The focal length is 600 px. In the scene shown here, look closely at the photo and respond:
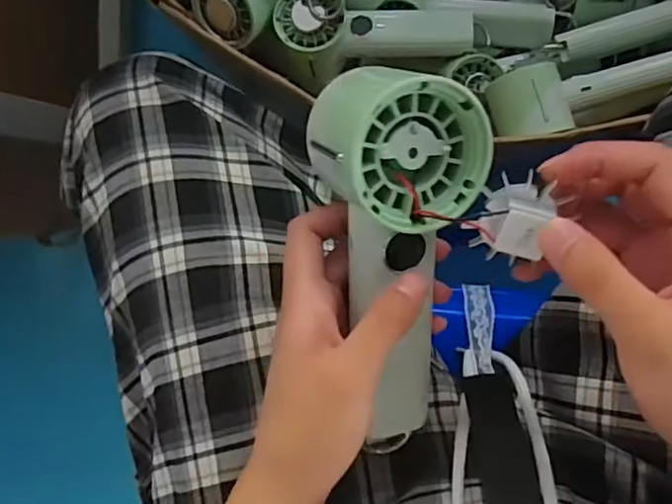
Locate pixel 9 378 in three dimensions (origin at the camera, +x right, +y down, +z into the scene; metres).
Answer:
(-0.845, 0.329, 1.597)

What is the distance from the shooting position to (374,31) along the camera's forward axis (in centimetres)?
53.0

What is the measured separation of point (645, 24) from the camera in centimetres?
50.5

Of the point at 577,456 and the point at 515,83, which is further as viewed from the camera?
the point at 515,83

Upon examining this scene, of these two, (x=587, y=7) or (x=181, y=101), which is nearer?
(x=181, y=101)

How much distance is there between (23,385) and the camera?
5.359 ft

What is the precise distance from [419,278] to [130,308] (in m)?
0.208

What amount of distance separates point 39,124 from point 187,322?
398mm

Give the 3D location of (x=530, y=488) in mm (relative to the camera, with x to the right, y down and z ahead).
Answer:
(88, 107, 266)

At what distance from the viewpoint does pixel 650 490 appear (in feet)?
0.955

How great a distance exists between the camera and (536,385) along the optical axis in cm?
37.1

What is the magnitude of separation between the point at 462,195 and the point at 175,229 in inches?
7.66

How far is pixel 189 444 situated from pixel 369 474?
10.5cm

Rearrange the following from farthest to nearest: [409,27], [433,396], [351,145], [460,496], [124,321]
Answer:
1. [409,27]
2. [124,321]
3. [433,396]
4. [460,496]
5. [351,145]

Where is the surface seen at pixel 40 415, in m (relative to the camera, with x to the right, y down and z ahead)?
(-0.807, 0.447, 1.678)

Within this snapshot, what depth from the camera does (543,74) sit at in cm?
48.2

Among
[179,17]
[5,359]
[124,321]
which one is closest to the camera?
[124,321]

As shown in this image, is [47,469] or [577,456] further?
[47,469]

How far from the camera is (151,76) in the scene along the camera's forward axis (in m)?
0.424

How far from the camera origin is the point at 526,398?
33.3 centimetres

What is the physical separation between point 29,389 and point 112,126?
58.08 inches

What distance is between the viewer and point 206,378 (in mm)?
349

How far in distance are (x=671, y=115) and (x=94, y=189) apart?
0.386m
